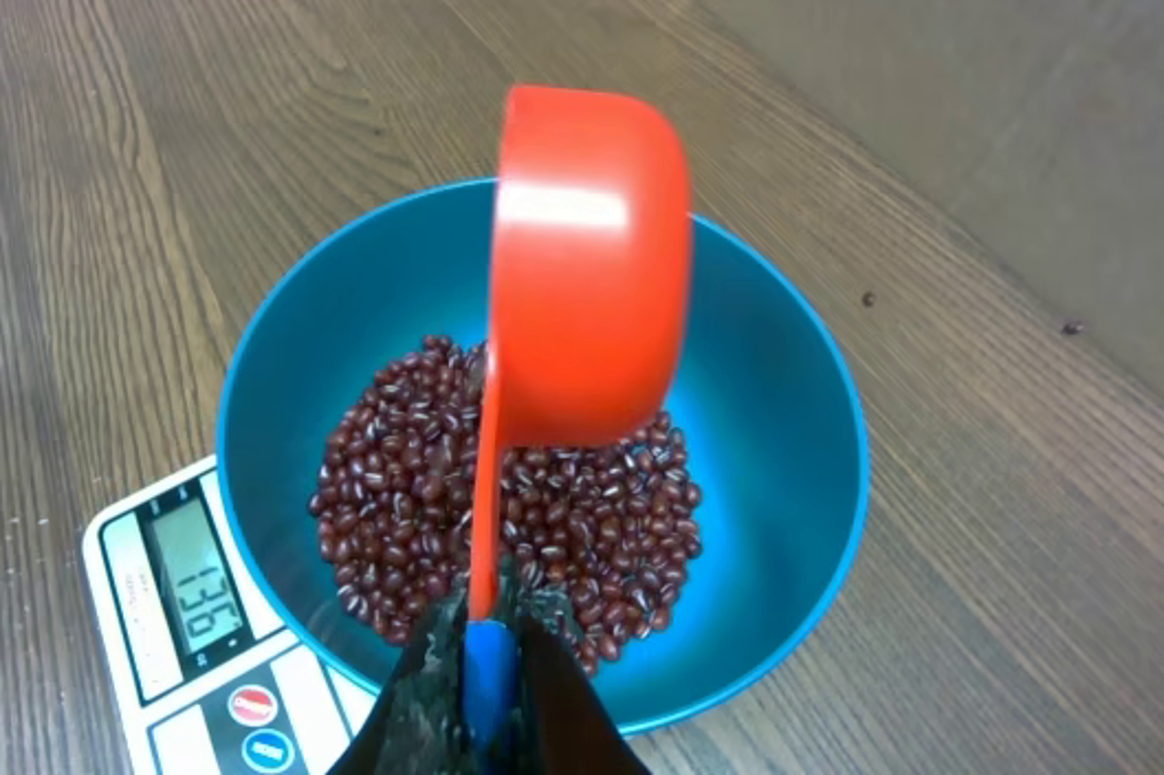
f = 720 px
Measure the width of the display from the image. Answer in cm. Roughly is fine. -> The width of the display is 2 cm.
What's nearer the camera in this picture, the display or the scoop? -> Of the display and the scoop, the one in front from the camera's view is the scoop.
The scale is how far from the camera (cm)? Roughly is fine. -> The scale sits 22 cm from the camera.
